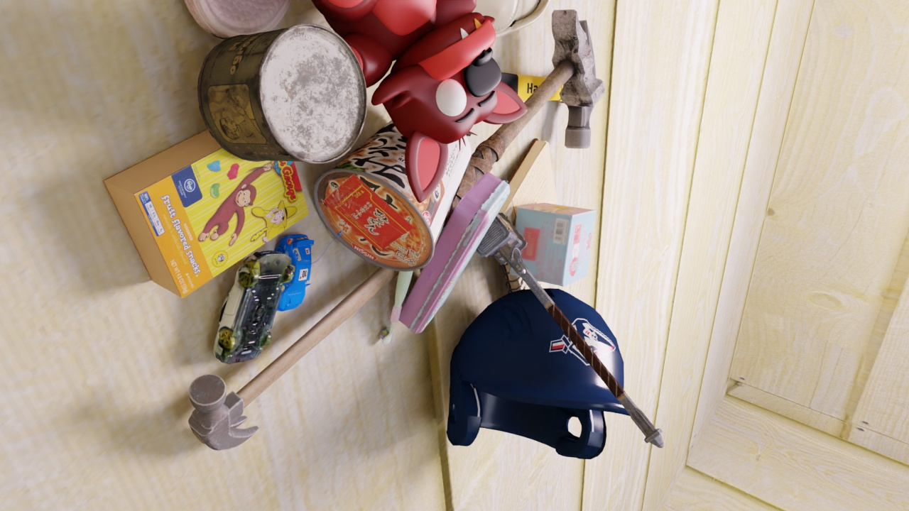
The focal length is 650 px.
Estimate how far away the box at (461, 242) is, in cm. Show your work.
Edge pixels: (498, 177), (407, 328)
Real size parallel to the image plane ~ 18.8 cm
Size in the image = sqrt((498 - 407)**2 + (328 - 177)**2) = 176 px
Distance = focal length * real size / size in the image = 650 * 18.8 / 176 = 69.4 cm
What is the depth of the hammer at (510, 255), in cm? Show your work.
Edge pixels: (488, 229), (663, 447)
Real size parallel to the image plane ~ 31.1 cm
Size in the image = sqrt((663 - 488)**2 + (447 - 229)**2) = 280 px
Distance = focal length * real size / size in the image = 650 * 31.1 / 280 = 72.2 cm
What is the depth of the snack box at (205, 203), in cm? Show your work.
Edge pixels: (134, 245), (295, 164)
Real size parallel to the image plane ~ 13.7 cm
Size in the image = sqrt((295 - 134)**2 + (245 - 164)**2) = 180 px
Distance = focal length * real size / size in the image = 650 * 13.7 / 180 = 49.5 cm
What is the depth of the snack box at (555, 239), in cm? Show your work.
Edge pixels: (556, 204), (556, 285)
Real size parallel to the image plane ~ 10.7 cm
Size in the image = 285 - 204 = 81 px
Distance = focal length * real size / size in the image = 650 * 10.7 / 81 = 85.9 cm
